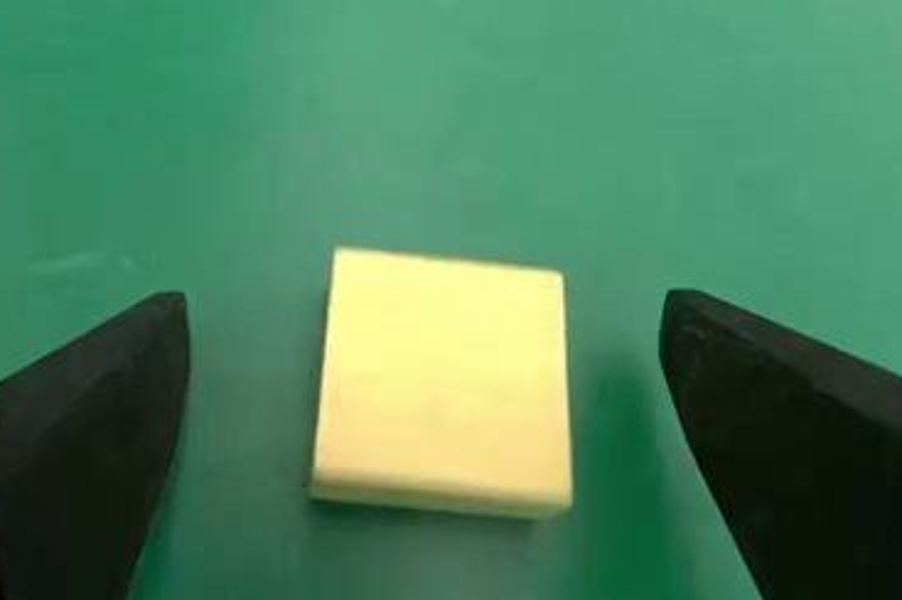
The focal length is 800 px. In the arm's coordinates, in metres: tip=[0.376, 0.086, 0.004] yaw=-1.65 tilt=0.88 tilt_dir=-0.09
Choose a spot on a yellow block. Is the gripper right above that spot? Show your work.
Yellow block: at (441, 377)
Where the gripper would land: (425, 322)
Error right in the image ≈ 0.000 m
Error up in the image ≈ -0.011 m
Image right, in the arm's axes = (cos(yaw), sin(yaw)) = (cos(-1.65), sin(-1.65)) = (-0.079, -0.997)
Image up, in the arm's axes = (-sin(yaw), cos(yaw)) = (0.997, -0.079)
Move = error right × image right + error up × image up = 0.000 × (-0.079, -0.997) + (-0.011) × (0.997, -0.079) = (-0.011, 0.001) m
Target = tip + move = (0.376, 0.086) + (-0.011, 0.001) = (0.365, 0.087) m
Length of the move = √((-0.011)² + 0.001²) = 0.011 m
Lined up (within 0.02 m)? 0.011 < 0.02, so yes
